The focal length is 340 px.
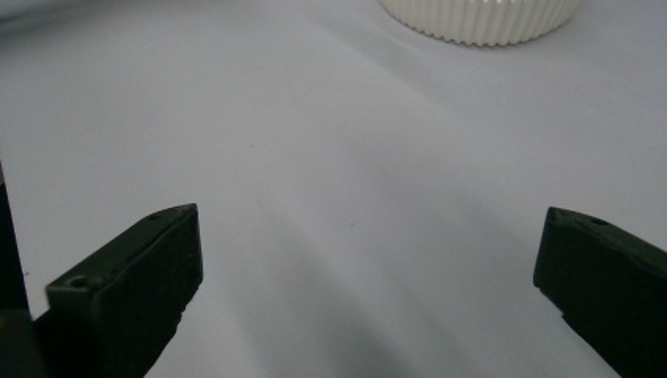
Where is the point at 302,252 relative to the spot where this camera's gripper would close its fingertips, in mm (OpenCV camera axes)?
(-23, 21, 47)

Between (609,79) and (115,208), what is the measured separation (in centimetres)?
29.1

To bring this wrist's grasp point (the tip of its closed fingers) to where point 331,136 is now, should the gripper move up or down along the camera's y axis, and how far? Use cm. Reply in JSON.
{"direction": "up", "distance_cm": 3.9}

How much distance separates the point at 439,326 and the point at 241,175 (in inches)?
4.92

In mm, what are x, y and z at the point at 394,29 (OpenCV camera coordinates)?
(45, -117, 248)

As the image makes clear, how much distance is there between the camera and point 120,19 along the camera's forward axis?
311 mm

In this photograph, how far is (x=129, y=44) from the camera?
0.283m

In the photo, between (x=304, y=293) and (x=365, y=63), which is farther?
(x=365, y=63)

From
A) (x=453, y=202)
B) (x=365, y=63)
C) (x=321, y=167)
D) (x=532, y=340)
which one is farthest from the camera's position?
(x=365, y=63)

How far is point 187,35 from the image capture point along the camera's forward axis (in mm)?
280

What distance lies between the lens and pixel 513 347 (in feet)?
0.418

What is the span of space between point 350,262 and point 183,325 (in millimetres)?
77

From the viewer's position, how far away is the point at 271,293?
15.0cm

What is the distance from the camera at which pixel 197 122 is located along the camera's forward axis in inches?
8.63

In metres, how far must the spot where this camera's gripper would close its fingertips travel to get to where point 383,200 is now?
0.060

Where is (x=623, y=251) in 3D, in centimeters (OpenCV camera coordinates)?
(5.8, 1.2, 6.8)

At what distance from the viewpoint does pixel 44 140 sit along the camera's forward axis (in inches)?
8.98

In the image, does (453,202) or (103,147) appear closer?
(453,202)

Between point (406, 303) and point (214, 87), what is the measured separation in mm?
189

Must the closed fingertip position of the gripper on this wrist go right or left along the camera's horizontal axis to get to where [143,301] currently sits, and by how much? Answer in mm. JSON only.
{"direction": "left", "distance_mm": 45}

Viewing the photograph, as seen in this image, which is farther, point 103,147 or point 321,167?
point 103,147

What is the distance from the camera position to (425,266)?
5.85 inches

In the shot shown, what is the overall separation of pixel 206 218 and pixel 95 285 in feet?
0.410

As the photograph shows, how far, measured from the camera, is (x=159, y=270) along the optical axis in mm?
70

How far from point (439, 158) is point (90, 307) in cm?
16.2

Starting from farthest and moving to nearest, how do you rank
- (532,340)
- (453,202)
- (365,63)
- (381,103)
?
(365,63) → (381,103) → (453,202) → (532,340)

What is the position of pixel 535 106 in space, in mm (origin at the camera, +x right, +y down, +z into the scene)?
(115, -47, 192)
